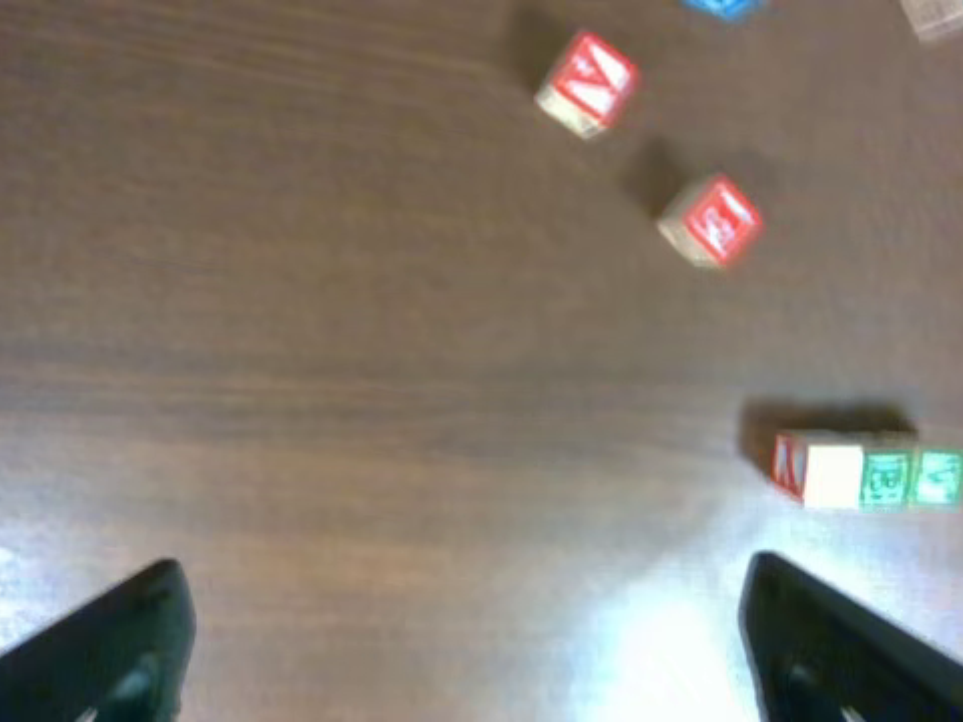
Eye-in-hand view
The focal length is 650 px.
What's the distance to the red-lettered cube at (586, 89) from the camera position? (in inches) approx. 11.3 inches
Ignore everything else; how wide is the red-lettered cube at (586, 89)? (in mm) approx. 35 millimeters
